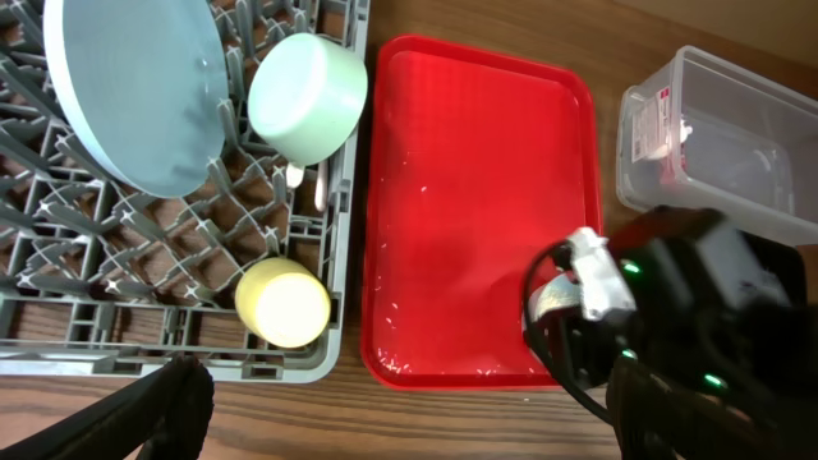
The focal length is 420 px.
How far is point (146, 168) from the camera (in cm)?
30.3
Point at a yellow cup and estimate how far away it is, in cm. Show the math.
Pixel: (283, 298)
Edges: (255, 333), (310, 273)
Apparent span = √((310 − 255)² + (333 − 273)²) = 81 px
Physical span ≈ 5.8 cm
Depth = focal length × physical span / apparent span = 420 × 5.8 / 81 = 30.1 cm
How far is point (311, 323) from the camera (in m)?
0.313
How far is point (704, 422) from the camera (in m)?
0.064
